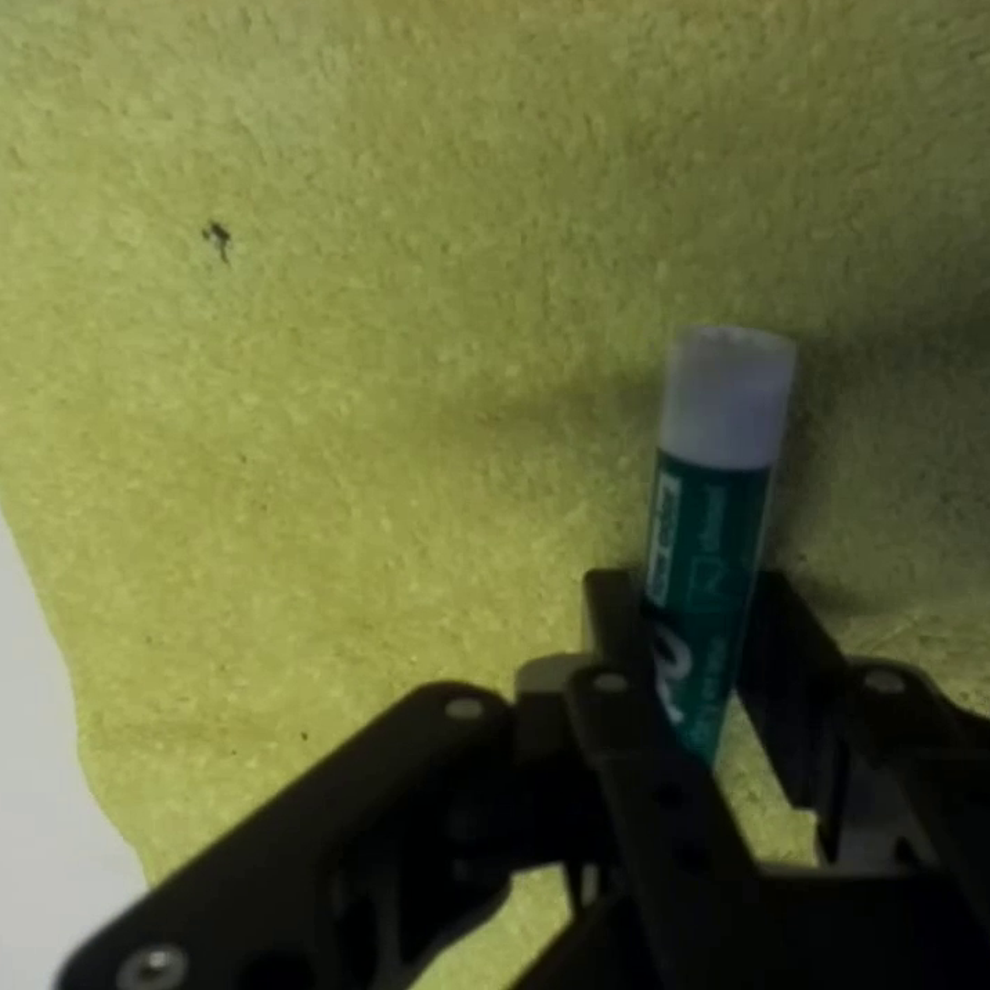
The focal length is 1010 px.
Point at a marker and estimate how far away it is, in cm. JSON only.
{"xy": [721, 521], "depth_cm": 15.4}
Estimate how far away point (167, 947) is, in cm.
8.4
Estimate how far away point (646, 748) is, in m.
0.109
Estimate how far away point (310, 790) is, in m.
0.105
